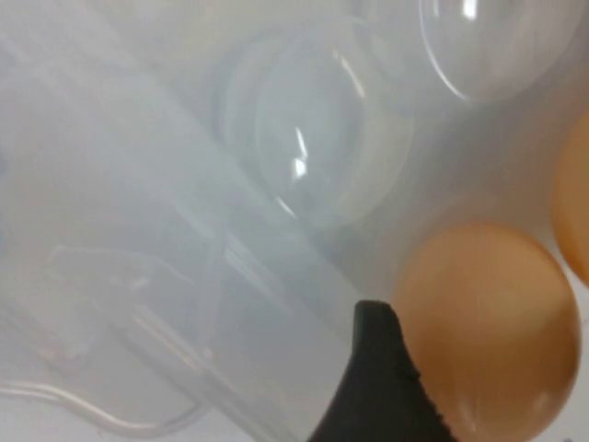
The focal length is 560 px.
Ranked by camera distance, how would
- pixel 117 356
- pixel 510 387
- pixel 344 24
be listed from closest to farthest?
pixel 510 387
pixel 344 24
pixel 117 356

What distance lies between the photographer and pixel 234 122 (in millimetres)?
151

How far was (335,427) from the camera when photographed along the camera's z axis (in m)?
0.071

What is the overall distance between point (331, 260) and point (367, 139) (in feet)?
0.126

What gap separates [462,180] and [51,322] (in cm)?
13.1

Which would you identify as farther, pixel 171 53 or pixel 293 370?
pixel 293 370

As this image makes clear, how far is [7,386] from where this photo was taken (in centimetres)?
18.3

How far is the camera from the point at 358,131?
151 mm

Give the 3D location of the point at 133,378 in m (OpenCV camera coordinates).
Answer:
(-0.053, 0.049, 0.183)

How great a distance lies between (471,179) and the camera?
0.519 feet

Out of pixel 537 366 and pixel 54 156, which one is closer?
pixel 537 366

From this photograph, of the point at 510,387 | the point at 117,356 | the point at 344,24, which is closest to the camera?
the point at 510,387

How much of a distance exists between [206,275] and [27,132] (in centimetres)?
6.3

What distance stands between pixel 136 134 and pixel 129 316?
0.189 feet

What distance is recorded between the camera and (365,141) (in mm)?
152

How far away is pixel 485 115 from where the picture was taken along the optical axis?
0.496ft

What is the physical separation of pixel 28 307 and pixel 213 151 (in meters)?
0.076

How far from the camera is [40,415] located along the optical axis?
0.188 m

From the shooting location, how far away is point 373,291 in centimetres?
17.2

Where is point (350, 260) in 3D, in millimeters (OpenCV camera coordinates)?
(16, 10, 168)

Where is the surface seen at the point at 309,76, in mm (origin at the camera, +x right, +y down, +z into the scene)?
(3, -39, 146)

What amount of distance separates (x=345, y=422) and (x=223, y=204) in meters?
0.098
